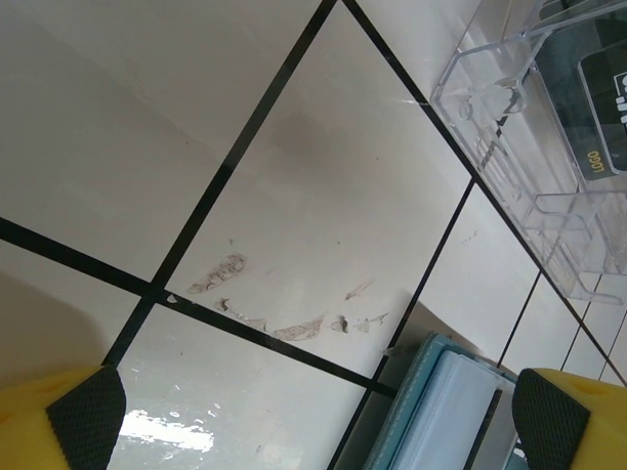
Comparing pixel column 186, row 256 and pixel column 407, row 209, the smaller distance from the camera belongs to pixel column 186, row 256.
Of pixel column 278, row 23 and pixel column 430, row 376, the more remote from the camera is pixel column 430, row 376.
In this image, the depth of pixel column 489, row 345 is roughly 21.6 centimeters.
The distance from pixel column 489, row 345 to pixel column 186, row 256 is 17.7 centimeters.
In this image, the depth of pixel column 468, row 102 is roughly 16.3 centimeters.
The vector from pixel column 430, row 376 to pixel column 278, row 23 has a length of 13.6 centimeters.
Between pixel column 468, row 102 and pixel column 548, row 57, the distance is 3.1 centimeters.
